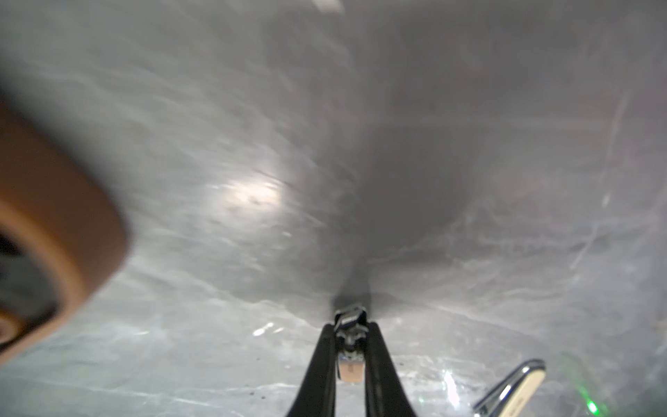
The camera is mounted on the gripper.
So how far away from us is the spot at (413, 177) in this picture?
Options: 0.07m | 0.05m | 0.11m | 0.17m
0.07m
So how far away from us is the spot at (338, 299) in this picture?
Options: 0.10m | 0.07m
0.10m
So how far away from us is the spot at (183, 250) in this picture?
Options: 0.91m | 0.42m | 0.09m | 0.19m
0.09m
So how far away from us is the spot at (460, 335) in this picture?
Options: 0.33m | 0.19m | 0.55m | 0.11m
0.11m
So how far away from us is the spot at (337, 89) in this picture?
Options: 0.06m | 0.02m | 0.04m
0.06m
So how far away from us is the spot at (263, 121) in this picture?
Options: 0.02m | 0.03m | 0.06m
0.06m
For this image, determine the depth of the spot at (77, 126).
Options: 0.13m | 0.03m | 0.06m | 0.28m
0.06m
Now find how far the spot at (263, 121) is from the spot at (338, 299).
Options: 0.03m | 0.07m | 0.02m | 0.01m
0.07m
